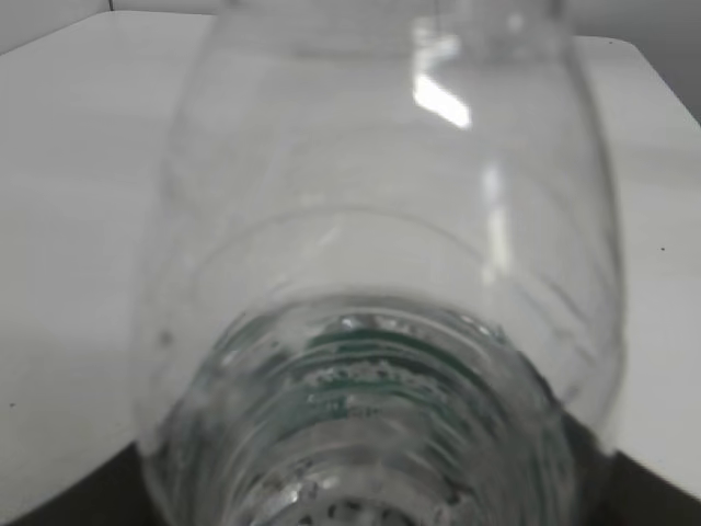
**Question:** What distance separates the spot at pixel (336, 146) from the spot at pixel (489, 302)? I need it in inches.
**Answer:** 6.1 inches

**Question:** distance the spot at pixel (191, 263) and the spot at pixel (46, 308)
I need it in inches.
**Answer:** 2.4 inches

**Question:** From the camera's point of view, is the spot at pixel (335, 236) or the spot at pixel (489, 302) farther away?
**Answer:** the spot at pixel (335, 236)

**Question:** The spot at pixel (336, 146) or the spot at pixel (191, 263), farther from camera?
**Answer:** the spot at pixel (336, 146)

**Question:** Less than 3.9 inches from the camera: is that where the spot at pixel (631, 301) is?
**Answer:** no

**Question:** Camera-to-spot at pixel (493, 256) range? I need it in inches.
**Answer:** 9.9 inches

